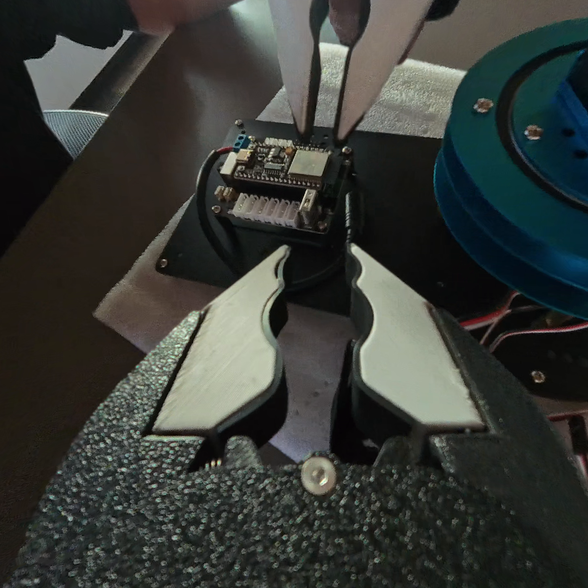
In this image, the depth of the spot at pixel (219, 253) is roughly 7 inches.
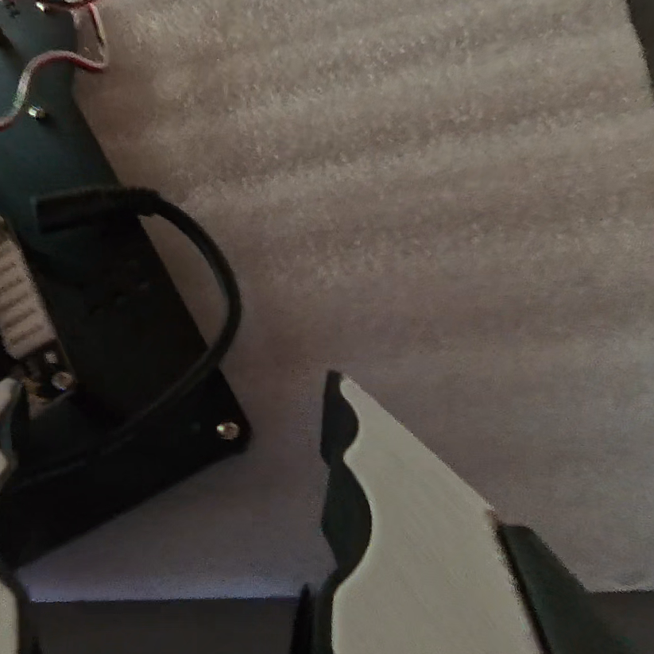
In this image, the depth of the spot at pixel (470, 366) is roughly 7 inches.
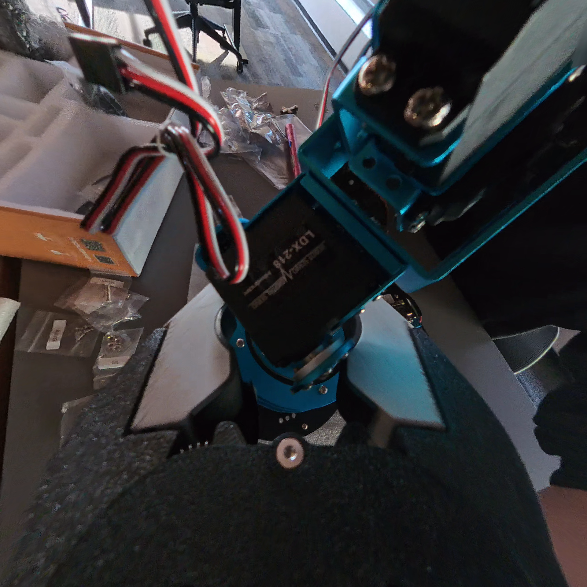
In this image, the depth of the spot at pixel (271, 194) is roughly 16 inches.
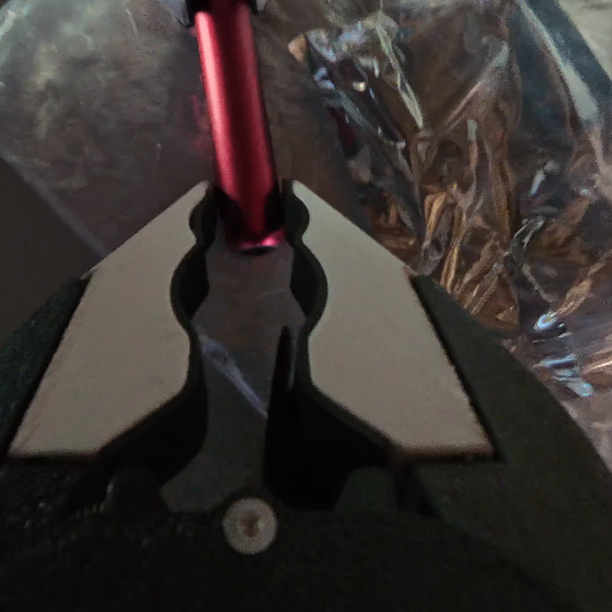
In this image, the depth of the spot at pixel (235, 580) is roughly 2 inches.
